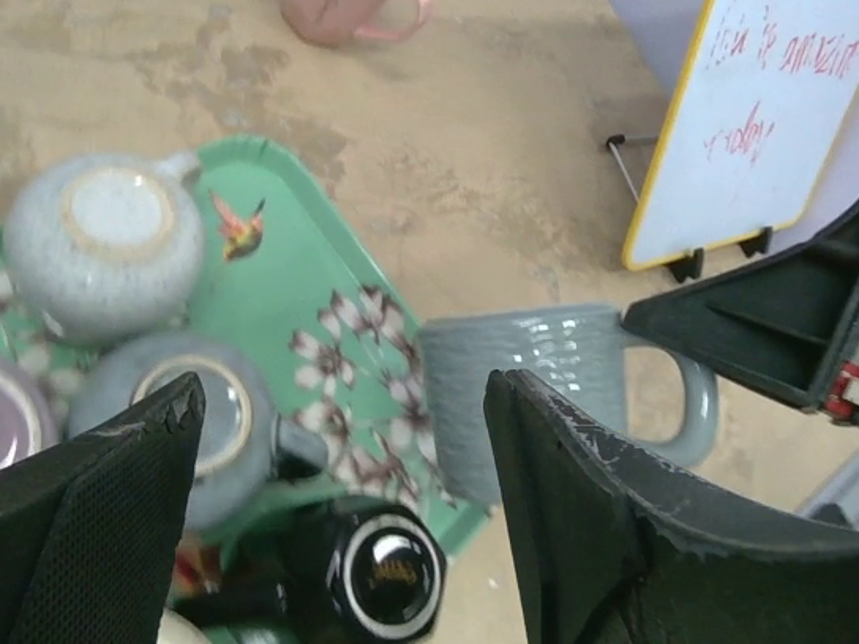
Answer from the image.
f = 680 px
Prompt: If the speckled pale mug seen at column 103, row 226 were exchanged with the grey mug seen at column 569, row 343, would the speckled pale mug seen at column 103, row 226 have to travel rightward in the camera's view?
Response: Yes.

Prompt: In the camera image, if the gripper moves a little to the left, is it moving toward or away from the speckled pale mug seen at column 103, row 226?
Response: Toward.

